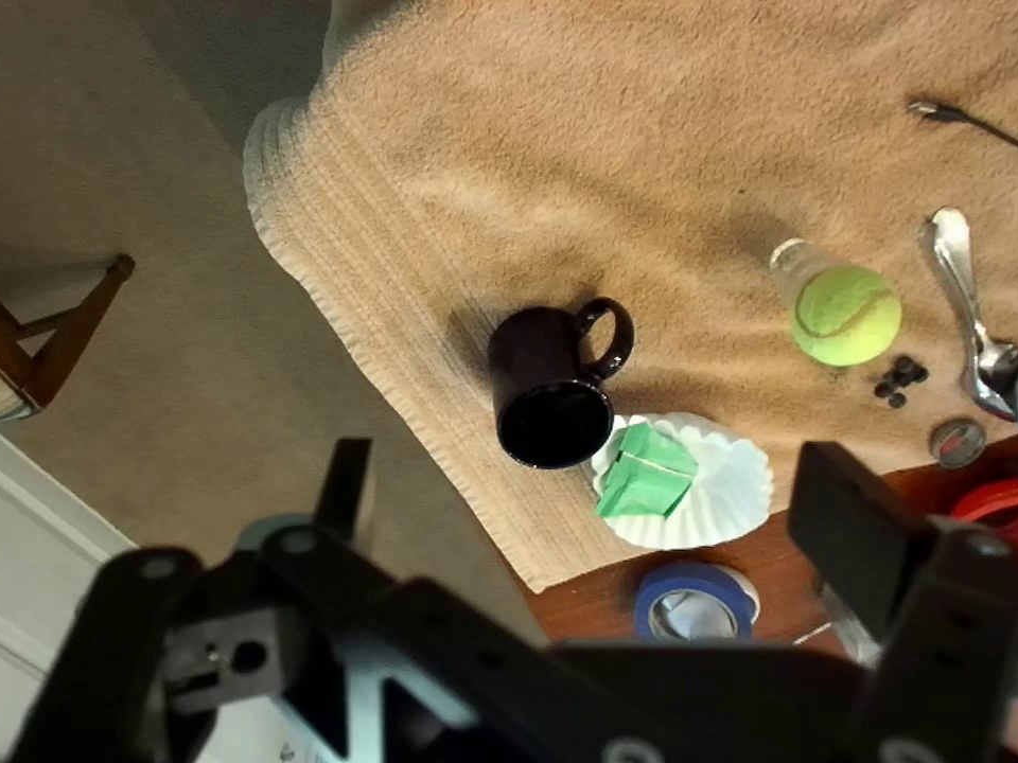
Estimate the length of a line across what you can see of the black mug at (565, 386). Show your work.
Real size ≈ 11.6 cm
Edges: (556, 308), (575, 463)
Size in the image = √((575 − 556)² + (463 − 308)²) = 156 px
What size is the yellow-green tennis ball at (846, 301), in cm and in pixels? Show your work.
Real size ≈ 6.2 cm
Edges: (846, 266), (846, 365)
Size in the image = 365 − 266 = 99 px
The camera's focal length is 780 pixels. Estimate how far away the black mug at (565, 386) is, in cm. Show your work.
Depth = focal length × real size ÷ size in the image = 780 × 11.6 ÷ 156 = 58.0 cm
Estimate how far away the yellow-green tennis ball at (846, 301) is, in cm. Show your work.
Depth = focal length × real size ÷ size in the image = 780 × 6.2 ÷ 99 = 48.8 cm
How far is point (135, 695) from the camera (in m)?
0.084
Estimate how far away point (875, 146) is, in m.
0.518
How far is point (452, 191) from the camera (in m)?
0.535
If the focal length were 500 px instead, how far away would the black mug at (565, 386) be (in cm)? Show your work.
Depth = focal length × real size ÷ size in the image = 500 × 11.6 ÷ 156 = 37.2 cm
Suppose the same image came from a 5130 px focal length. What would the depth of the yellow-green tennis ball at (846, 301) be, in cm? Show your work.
Depth = focal length × real size ÷ size in the image = 5130 × 6.2 ÷ 99 = 321.3 cm
